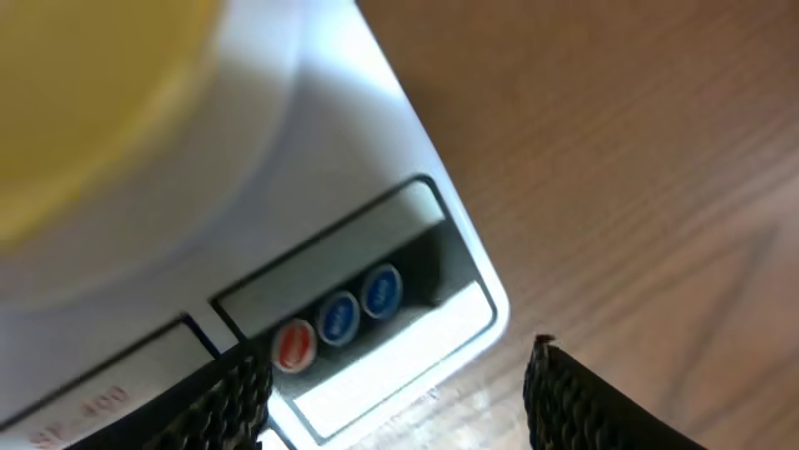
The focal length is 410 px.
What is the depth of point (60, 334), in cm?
9.5
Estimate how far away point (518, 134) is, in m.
0.147
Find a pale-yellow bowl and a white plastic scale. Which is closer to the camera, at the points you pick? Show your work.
Pale-yellow bowl: at (104, 58), depth ≈ 7.7 cm
White plastic scale: at (240, 231), depth ≈ 10.4 cm
Compare the depths: 7.7 < 10.4
Closer to the camera: pale-yellow bowl
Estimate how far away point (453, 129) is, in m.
0.141
